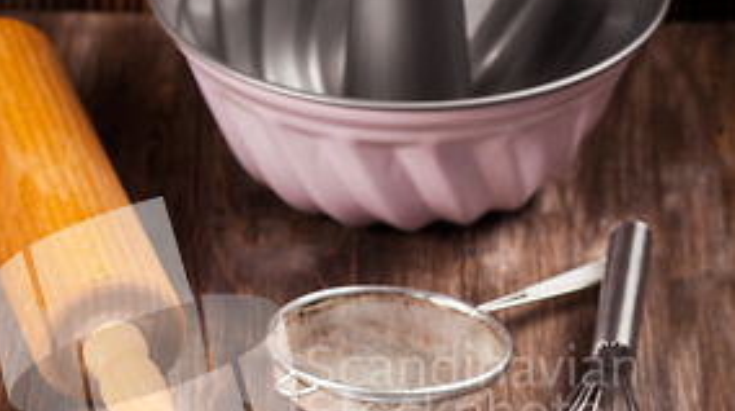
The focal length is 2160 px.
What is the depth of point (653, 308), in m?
0.991
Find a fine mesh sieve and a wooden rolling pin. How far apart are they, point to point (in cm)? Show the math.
Fine mesh sieve: pixel (397, 350), depth ~ 96.7 cm
Wooden rolling pin: pixel (58, 221), depth ~ 97.2 cm
Gap in the image plane ~ 16.3 cm
Depth gap = 97.2 - 96.7 = 0.5 cm
Total distance = sqrt(gap in the image plane**2 + depth gap**2) = sqrt(16.3**2 + 0.5**2) = 16.3 cm
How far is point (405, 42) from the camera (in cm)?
100.3
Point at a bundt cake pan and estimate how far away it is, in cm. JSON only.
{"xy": [516, 29], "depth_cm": 109.7}
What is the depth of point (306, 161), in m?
0.987
